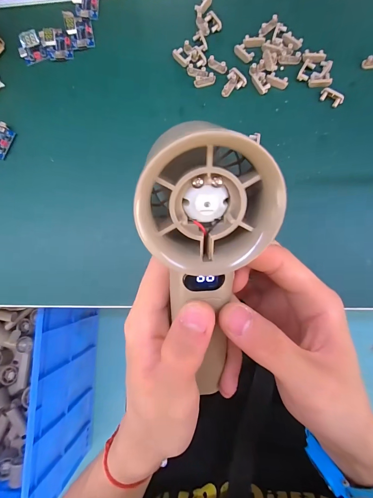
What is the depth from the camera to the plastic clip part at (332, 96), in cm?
23.5
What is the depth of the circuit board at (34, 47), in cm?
26.2
